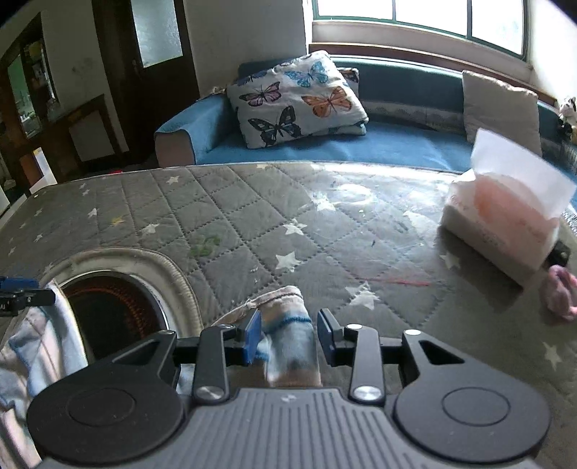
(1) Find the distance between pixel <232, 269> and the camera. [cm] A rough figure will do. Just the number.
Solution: 24
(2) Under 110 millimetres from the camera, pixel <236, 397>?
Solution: Yes.
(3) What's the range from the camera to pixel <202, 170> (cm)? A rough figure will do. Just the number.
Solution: 38
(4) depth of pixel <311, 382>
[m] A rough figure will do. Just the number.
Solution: 0.14
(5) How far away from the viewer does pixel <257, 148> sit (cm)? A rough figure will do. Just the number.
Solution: 115
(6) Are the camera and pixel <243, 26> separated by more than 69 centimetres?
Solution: Yes.
